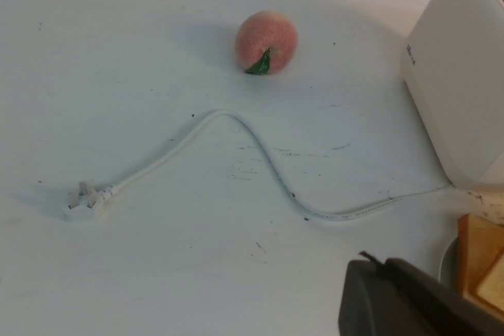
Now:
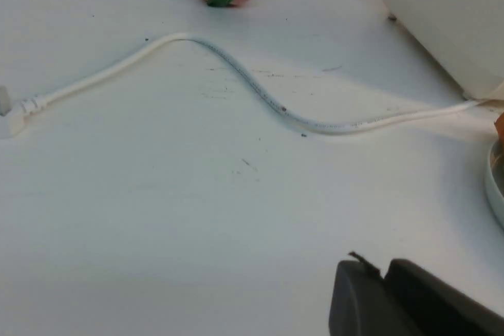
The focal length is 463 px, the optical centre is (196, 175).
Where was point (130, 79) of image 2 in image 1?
[178, 161]
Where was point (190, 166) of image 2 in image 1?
[215, 248]
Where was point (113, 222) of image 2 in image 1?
[160, 296]
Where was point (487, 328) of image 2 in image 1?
on the gripper
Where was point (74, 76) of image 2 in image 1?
[137, 160]
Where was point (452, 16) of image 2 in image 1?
[448, 115]
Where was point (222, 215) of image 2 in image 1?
[233, 293]
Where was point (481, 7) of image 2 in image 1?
[468, 120]
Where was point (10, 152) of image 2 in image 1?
[94, 235]
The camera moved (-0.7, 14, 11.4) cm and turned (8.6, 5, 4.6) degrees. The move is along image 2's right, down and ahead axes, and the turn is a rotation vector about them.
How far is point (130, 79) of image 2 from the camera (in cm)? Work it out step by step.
In image 1: (178, 161)
Lens distortion: small
Without the rotation = (178, 161) rotated by (-8.6, -5, -4.6) degrees = (139, 234)
Shift in y = 234 - 79 = 155 px
Pixels from centre = 234 - 175 = 59 px
Depth = (focal length · move down - pixels from centre · move ahead) / shift = (463 · 14 - 59 · 11.4) / 155 = (6482 - 672.6) / 155 = 5809.4 / 155 = 37.5 cm
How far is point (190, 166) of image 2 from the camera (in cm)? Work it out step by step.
In image 1: (215, 248)
Lens distortion: small
Without the rotation = (215, 248) rotated by (-8.6, -5, -4.6) degrees = (183, 321)
Shift in y = 321 - 166 = 155 px
Pixels from centre = 321 - 175 = 146 px
Depth = (focal length · move down - pixels from centre · move ahead) / shift = (463 · 14 - 146 · 11.4) / 155 = (6482 - 1664.4) / 155 = 4817.6 / 155 = 31.1 cm
